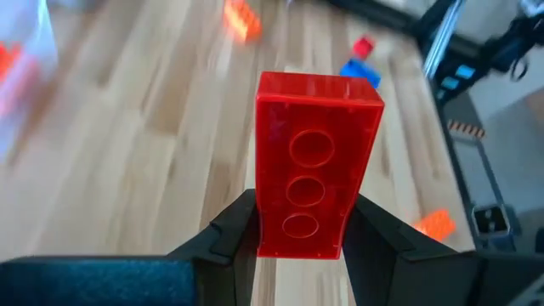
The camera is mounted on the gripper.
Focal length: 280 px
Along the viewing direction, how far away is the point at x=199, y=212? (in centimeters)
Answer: 30 cm
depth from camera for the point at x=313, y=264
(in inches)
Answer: 12 in
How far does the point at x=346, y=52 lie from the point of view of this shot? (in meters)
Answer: 0.52 m
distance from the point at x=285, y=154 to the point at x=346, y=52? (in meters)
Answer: 0.50 m
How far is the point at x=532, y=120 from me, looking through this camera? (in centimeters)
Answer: 236 cm
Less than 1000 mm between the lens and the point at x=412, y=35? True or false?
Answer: true
